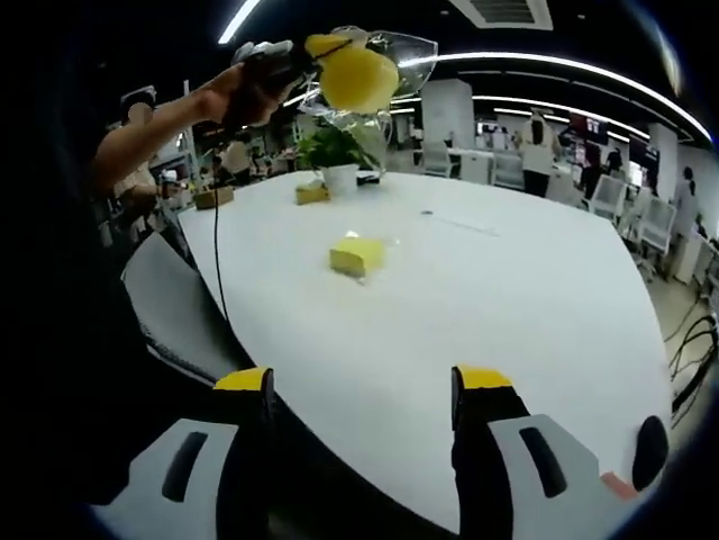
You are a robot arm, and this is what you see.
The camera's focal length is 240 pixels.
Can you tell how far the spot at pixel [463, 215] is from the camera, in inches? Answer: 25.6 in.
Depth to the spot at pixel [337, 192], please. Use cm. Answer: 95.1 cm.
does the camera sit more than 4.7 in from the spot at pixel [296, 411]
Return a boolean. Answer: True
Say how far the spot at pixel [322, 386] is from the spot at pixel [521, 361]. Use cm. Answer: 23.8 cm.
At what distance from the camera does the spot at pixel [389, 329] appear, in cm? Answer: 30.9 cm.
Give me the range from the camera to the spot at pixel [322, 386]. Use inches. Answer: 9.4 in.
